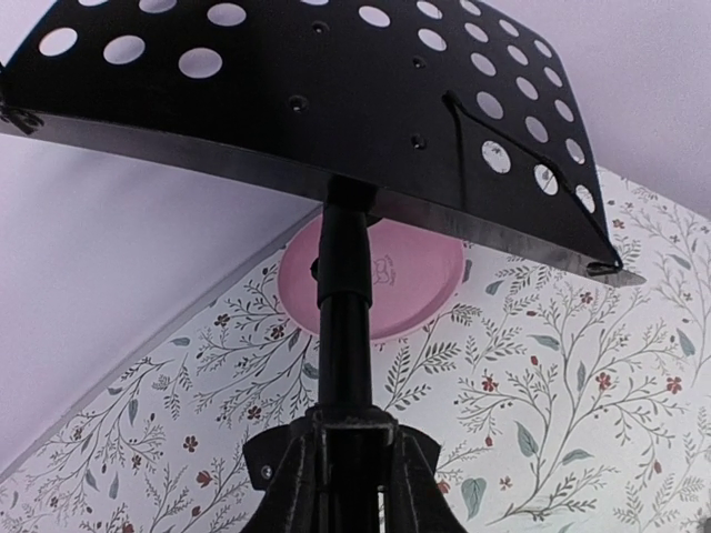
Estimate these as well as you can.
Question: What's the depth of the surface at column 218, row 269 in this frame? Roughly is fine.
Answer: 0.46 metres

Question: Camera-to-surface at column 81, row 268 range? Roughly is fine.
Answer: 0.34 metres

Question: When you look at this picture and think about how far things are from the camera, which would you say is nearer, the surface at column 322, row 253 or the surface at column 258, row 410?
Answer: the surface at column 322, row 253

Question: Let me know the depth of the surface at column 474, row 287. Roughly is fine.
Answer: 0.37 metres

Question: What's the z-distance of the surface at column 109, row 472 from the camera? Roughly is fine.
Answer: 0.30 metres

Question: Let me know whether the surface at column 80, row 152 is farther from the camera than 0.1 metres. Reply YES or NO.
Answer: YES

